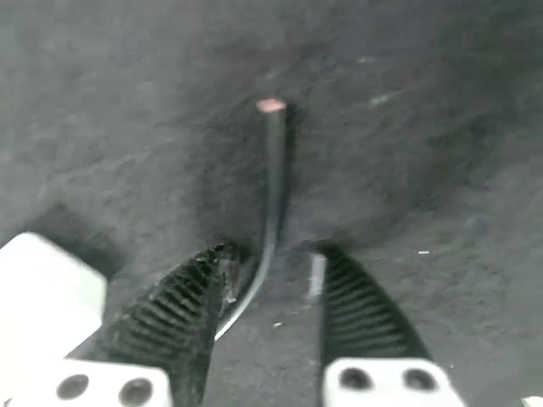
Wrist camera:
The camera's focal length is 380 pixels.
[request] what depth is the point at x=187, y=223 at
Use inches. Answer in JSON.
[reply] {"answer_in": 4.2}
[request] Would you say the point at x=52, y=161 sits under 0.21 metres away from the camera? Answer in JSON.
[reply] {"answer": true}
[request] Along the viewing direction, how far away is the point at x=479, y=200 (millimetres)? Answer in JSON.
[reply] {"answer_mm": 108}
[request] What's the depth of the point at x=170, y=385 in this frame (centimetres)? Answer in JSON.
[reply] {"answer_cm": 7.7}
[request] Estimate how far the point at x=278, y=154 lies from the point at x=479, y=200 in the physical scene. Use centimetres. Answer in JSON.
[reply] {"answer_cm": 5.9}
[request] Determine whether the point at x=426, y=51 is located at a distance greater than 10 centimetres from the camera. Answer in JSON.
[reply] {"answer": false}
